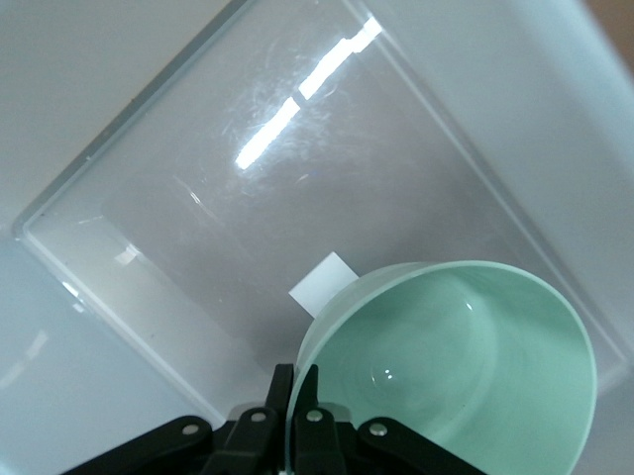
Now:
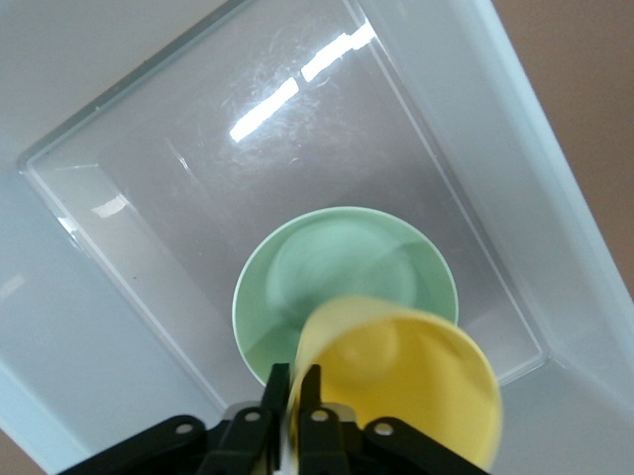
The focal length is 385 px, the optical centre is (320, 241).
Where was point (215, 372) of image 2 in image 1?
hidden
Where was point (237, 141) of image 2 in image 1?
[243, 170]
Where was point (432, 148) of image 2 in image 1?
[464, 147]
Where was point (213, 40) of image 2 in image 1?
[203, 64]
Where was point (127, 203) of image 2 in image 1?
[138, 253]
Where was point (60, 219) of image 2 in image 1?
[65, 283]
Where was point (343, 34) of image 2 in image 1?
[343, 37]
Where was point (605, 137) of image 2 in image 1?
out of view
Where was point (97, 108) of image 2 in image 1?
[89, 158]
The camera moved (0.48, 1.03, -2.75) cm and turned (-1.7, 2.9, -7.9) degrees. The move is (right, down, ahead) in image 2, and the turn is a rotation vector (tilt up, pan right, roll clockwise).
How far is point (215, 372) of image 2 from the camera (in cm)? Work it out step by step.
Match in image 1: hidden, so can't triangulate
Depth by eye ≈ 26.5 cm
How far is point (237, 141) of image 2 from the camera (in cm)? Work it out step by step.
Match in image 1: (243, 170)
Lens distortion: small
Corrected for the turn = (243, 170) rotated by (1.7, -2.9, 7.9) degrees = (234, 146)
Parallax in y = 146 - 141 = 5 px, too small to triangulate
Depth by eye ≈ 22.8 cm
